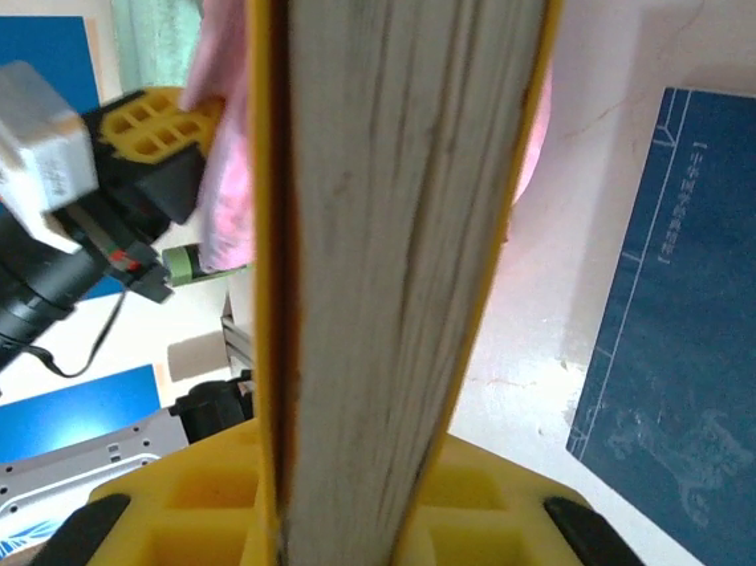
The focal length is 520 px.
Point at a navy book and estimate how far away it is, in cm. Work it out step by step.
Location: (663, 430)
Endpoints: (661, 106), (661, 526)
Apparent size = 526 - 106 = 420 px
True size ~ 18.3 cm
Distance = focal length * true size / apparent size = 520 * 18.3 / 420 = 22.7 cm
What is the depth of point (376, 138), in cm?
4.4
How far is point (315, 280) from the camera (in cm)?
4.7
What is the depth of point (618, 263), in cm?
23.0
